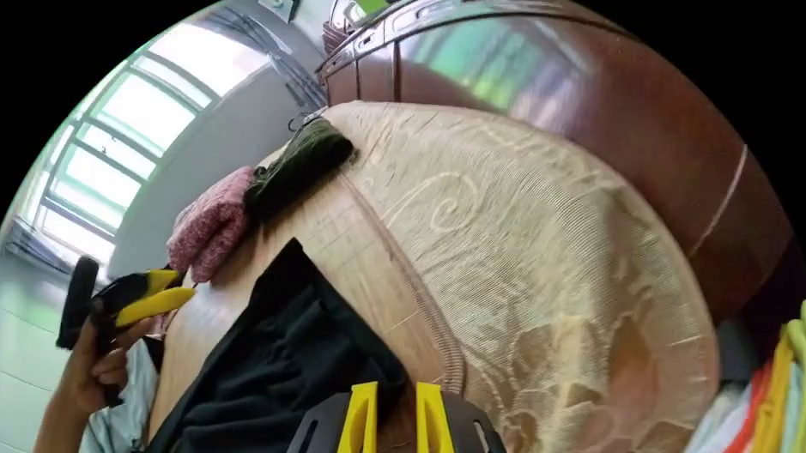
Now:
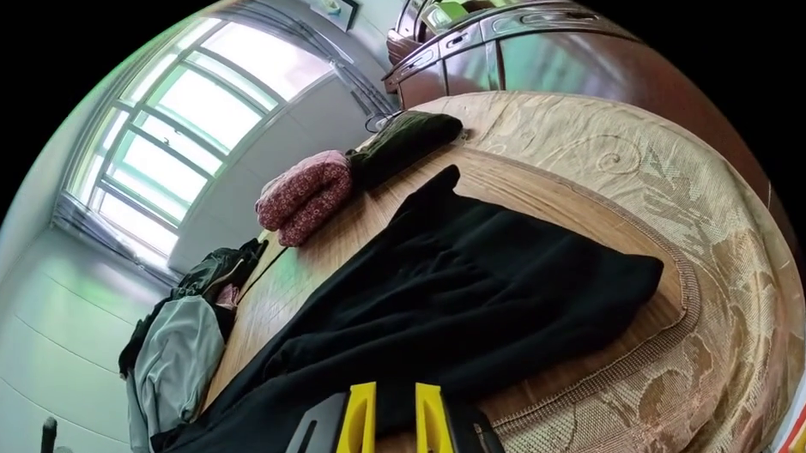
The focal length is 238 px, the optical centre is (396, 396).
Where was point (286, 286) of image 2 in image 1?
[197, 330]
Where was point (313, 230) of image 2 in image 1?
[219, 265]
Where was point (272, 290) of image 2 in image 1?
[188, 328]
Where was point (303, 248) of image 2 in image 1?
[211, 285]
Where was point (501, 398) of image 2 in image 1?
out of view
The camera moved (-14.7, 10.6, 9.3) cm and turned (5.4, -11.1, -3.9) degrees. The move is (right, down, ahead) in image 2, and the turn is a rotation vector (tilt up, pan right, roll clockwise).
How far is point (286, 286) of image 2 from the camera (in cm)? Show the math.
Match in image 1: (197, 330)
Lens distortion: too large to triangulate
Estimated depth ≈ 50.2 cm
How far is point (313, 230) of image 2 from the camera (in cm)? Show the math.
Match in image 1: (219, 265)
Lens distortion: too large to triangulate
Estimated depth ≈ 54.2 cm
